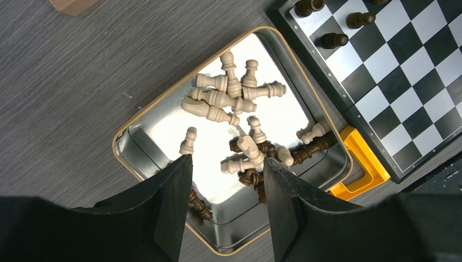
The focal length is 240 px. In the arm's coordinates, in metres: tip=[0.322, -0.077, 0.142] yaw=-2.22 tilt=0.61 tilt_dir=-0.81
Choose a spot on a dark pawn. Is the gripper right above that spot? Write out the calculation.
Dark pawn: at (358, 19)
Spot straight below the gripper: (216, 122)
Offset right in the picture ~ 0.141 m
Offset up in the picture ~ 0.102 m
Picture right, in the arm's axes = (cos(yaw), sin(yaw)) = (cos(-2.22), sin(-2.22)) = (-0.605, -0.797)
Picture up, in the arm's axes = (-sin(yaw), cos(yaw)) = (0.797, -0.605)
Move = offset right * picture right + offset up * picture up = 0.141 * (-0.605, -0.797) + 0.102 * (0.797, -0.605) = (-0.004, -0.174) m
New position = tip + move = (0.322, -0.077) + (-0.004, -0.174) = (0.318, -0.251) m
Length of the move = sqrt((-0.004)**2 + (-0.174)**2) = 0.174 m
Lined up (within 0.02 m)? 0.174 >= 0.02, so no
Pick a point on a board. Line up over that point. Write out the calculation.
Board: at (389, 76)
Spot straight below the gripper: (216, 122)
Offset right in the picture ~ 0.197 m
Offset up in the picture ~ 0.047 m
Picture right, in the arm's axes = (cos(yaw), sin(yaw)) = (cos(-2.22), sin(-2.22)) = (-0.605, -0.797)
Picture up, in the arm's axes = (-sin(yaw), cos(yaw)) = (0.797, -0.605)
Move = offset right * picture right + offset up * picture up = 0.197 * (-0.605, -0.797) + 0.047 * (0.797, -0.605) = (-0.082, -0.185) m
New position = tip + move = (0.322, -0.077) + (-0.082, -0.185) = (0.240, -0.262) m
Length of the move = sqrt((-0.082)**2 + (-0.185)**2) = 0.202 m
Already lined up (within 0.02 m)? 0.202 >= 0.02, so no
